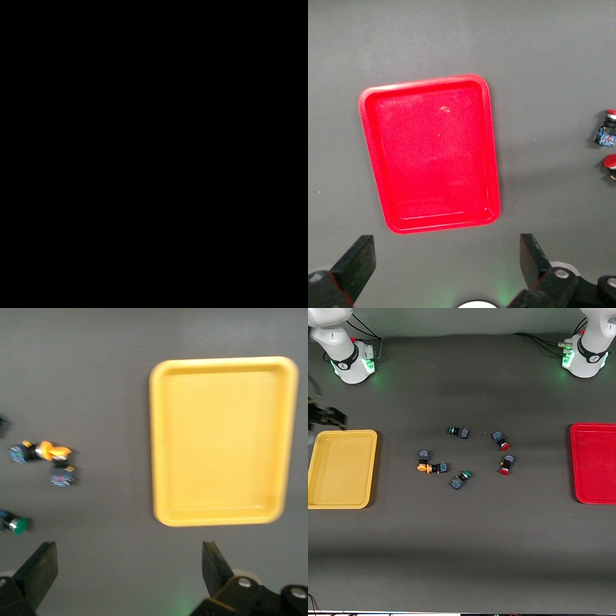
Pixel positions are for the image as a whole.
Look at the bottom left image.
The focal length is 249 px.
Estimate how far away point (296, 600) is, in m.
0.090
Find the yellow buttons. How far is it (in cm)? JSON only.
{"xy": [52, 451], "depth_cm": 49.9}
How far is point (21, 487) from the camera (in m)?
0.547
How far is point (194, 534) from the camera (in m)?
0.568
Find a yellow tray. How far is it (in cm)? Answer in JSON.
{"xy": [222, 440], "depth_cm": 50.7}
